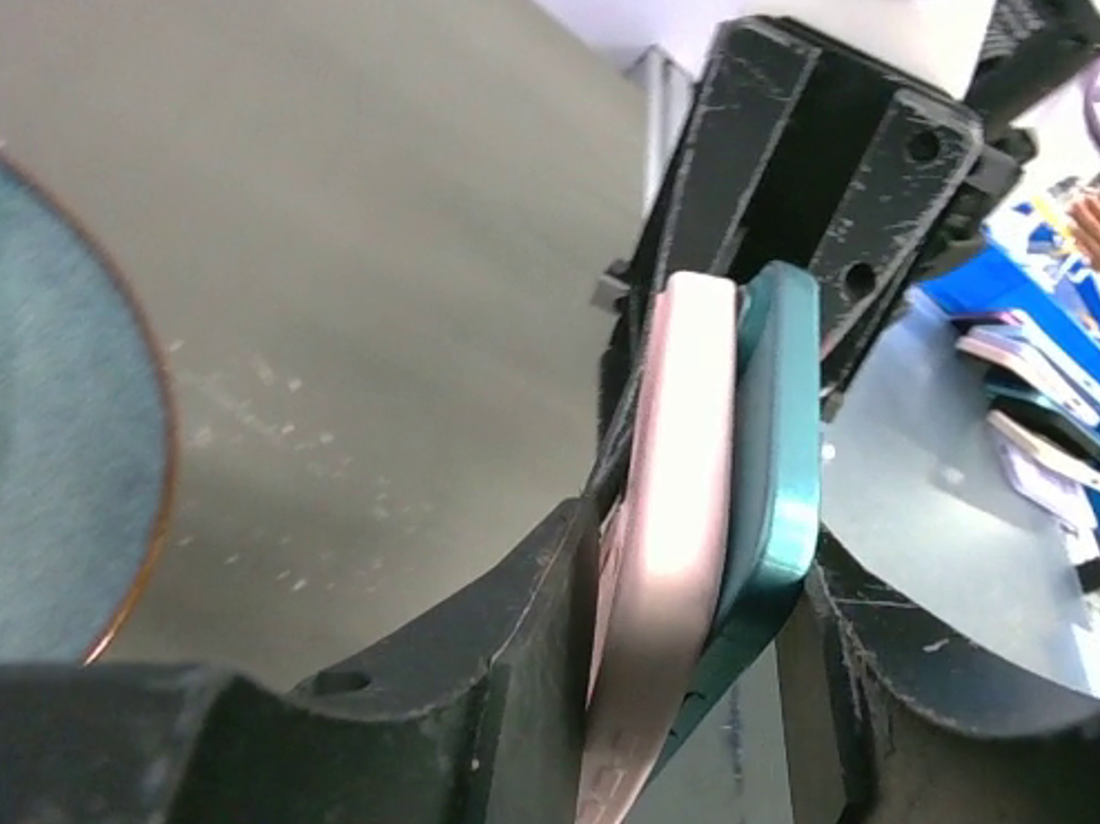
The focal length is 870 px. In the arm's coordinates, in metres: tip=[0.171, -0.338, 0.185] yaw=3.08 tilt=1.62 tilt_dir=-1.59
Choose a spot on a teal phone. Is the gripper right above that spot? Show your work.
Teal phone: at (778, 482)
Spot straight below the gripper: (281, 791)
Offset right in the image ~ -0.013 m (measured parallel to the ground, though from here the point appears right of the landing spot)
Offset up in the image ~ -0.019 m (measured parallel to the ground, though from here the point appears above the landing spot)
Image right, in the arm's axes = (cos(yaw), sin(yaw)) = (cos(3.08), sin(3.08)) = (-0.998, 0.062)
Image up, in the arm's axes = (-sin(yaw), cos(yaw)) = (-0.062, -0.998)
Move = offset right * image right + offset up * image up = -0.013 * (-0.998, 0.062) + (-0.019) * (-0.062, -0.998) = (0.014, 0.018) m
New position = tip + move = (0.171, -0.338) + (0.014, 0.018) = (0.185, -0.320) m
Length of the move = sqrt(0.014**2 + 0.018**2) = 0.023 m
Lined up (within 0.02 m)? 0.023 >= 0.02, so no
